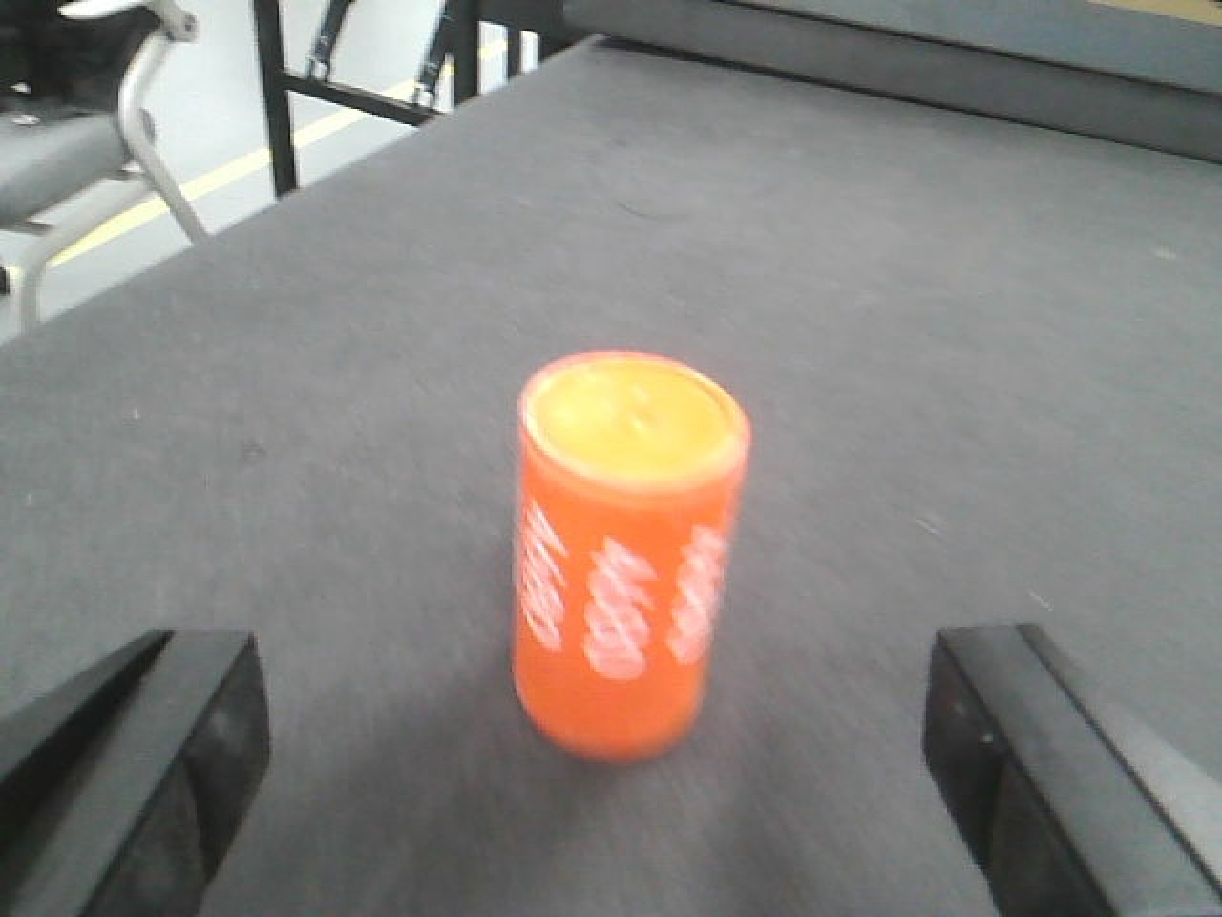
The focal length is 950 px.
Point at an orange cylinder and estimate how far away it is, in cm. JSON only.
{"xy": [634, 440], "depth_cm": 17.5}
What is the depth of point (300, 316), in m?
0.346
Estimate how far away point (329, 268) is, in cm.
37.8
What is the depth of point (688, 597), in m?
0.188
